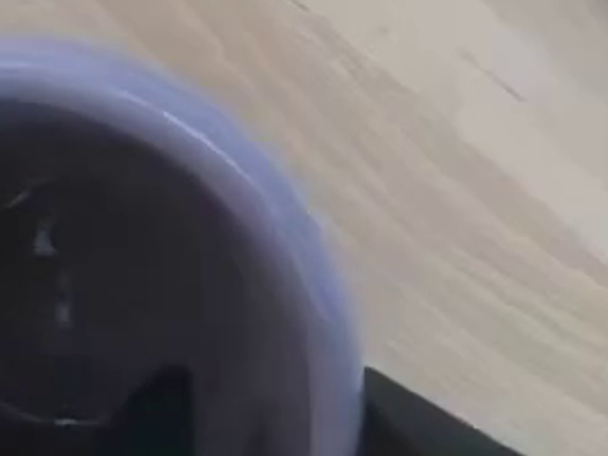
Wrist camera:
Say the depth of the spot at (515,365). 20.0 cm from the camera.
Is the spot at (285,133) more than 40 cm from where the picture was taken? no
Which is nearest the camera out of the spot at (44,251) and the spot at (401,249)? Should be the spot at (44,251).
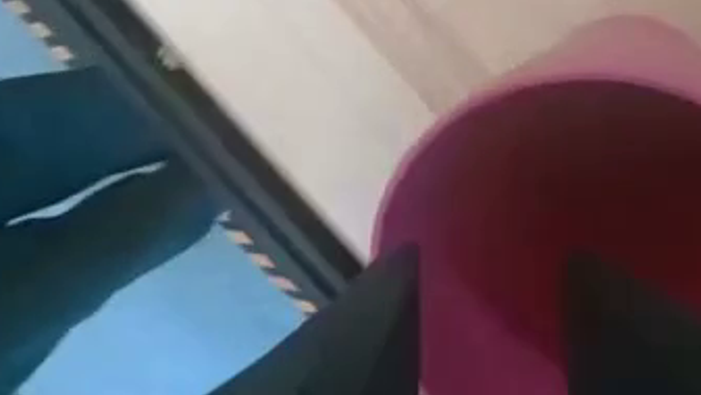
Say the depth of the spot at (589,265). 9.0 cm from the camera.
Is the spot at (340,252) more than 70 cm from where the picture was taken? no
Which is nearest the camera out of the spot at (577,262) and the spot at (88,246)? Should be the spot at (577,262).
